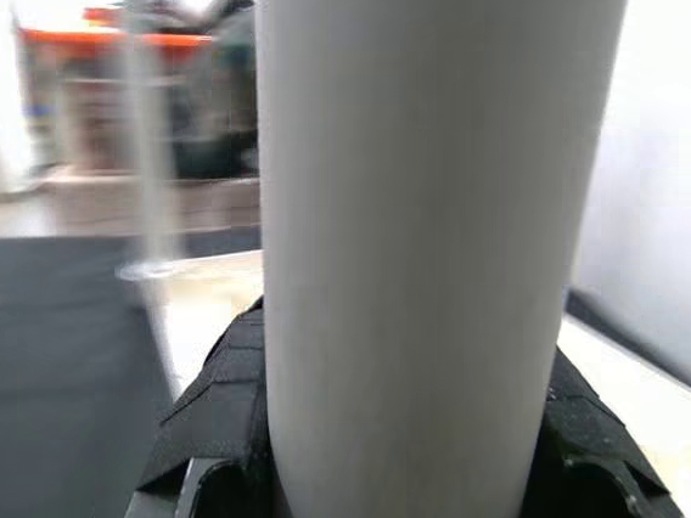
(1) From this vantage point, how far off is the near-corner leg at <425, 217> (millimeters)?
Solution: 52 mm
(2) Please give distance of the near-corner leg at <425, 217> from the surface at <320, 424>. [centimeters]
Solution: 2.6 cm
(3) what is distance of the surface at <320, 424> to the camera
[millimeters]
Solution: 54 mm
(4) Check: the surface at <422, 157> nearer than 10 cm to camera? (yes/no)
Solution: Yes
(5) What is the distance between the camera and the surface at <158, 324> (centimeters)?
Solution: 44.7 cm
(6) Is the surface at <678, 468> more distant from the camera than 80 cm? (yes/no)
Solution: No
